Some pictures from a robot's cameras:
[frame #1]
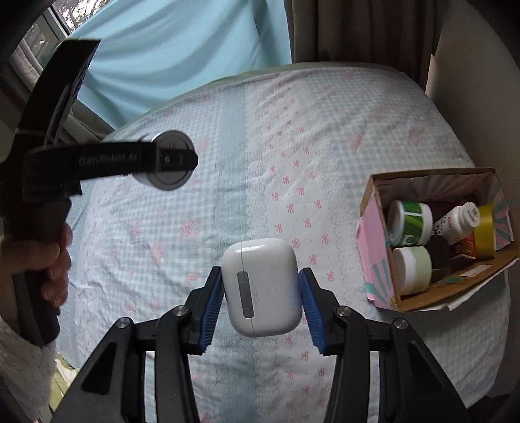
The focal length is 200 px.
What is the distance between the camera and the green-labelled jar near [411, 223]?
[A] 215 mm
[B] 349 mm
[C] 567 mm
A
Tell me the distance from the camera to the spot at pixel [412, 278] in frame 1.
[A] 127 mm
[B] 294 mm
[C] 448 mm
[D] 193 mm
D
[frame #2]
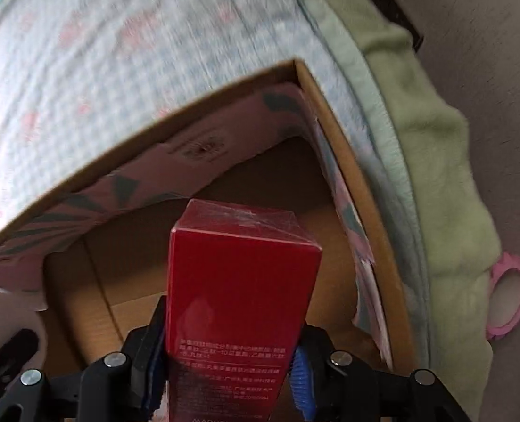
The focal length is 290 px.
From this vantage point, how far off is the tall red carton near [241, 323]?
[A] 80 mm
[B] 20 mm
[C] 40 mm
A
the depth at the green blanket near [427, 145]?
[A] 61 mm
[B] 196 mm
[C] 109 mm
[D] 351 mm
B
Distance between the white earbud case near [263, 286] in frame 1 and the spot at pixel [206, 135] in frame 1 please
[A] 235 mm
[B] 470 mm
B
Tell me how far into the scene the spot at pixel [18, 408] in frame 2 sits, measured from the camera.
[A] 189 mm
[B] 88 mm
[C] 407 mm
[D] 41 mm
D
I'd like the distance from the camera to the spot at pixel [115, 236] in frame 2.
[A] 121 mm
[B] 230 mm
B
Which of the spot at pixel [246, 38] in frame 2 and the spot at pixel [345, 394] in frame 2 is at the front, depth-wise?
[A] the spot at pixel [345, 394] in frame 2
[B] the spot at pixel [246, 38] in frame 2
A
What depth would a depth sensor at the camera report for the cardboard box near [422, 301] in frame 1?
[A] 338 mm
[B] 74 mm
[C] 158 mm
C
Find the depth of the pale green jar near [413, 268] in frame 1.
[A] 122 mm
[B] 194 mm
B
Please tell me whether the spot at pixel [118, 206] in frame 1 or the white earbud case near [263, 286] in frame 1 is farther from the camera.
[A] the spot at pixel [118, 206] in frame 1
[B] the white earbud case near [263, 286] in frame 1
A
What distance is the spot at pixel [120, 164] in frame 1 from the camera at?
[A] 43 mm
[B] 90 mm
B
